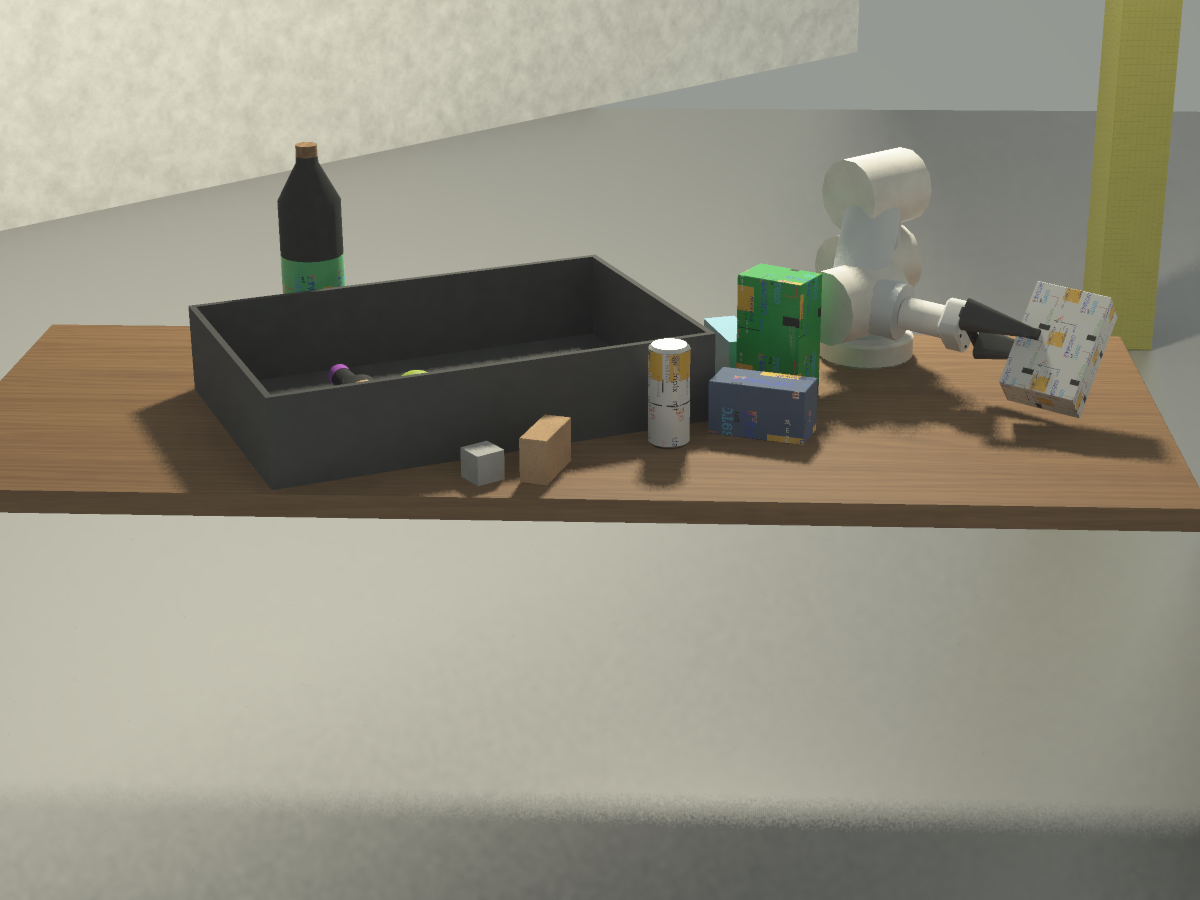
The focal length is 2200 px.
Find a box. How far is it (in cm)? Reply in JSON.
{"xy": [762, 405], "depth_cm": 281.0}
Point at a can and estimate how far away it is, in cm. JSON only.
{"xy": [669, 393], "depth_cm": 276.6}
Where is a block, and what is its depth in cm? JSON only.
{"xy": [482, 463], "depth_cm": 268.1}
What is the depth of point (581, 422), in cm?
281.9
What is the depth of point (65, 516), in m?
4.180
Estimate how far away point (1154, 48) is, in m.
4.795
